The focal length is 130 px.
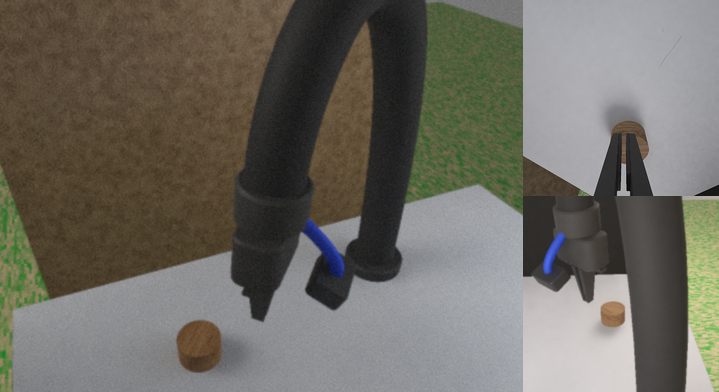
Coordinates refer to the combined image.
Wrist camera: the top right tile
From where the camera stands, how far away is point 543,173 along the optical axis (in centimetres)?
56.1

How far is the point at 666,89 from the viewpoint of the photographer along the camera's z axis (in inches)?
7.23

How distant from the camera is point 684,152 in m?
0.234

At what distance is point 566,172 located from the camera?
0.258m

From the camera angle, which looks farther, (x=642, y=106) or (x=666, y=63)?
(x=642, y=106)

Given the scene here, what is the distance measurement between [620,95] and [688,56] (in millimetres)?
100

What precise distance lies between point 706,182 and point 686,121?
0.167 metres

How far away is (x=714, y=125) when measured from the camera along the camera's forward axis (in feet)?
0.687

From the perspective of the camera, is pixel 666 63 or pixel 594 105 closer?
pixel 666 63

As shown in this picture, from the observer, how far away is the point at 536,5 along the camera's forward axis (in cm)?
14.3

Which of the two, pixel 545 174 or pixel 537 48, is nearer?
pixel 537 48

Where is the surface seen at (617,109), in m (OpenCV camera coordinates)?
(-0.005, 0.018, 0.198)

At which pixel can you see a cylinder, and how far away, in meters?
(639, 135), 0.180 meters

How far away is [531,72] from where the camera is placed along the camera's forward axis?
174mm

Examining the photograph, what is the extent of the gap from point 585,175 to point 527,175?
1.359 ft

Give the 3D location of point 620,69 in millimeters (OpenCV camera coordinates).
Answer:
(-1, -38, 172)

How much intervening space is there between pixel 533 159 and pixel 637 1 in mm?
300

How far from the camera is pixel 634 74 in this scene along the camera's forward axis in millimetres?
175
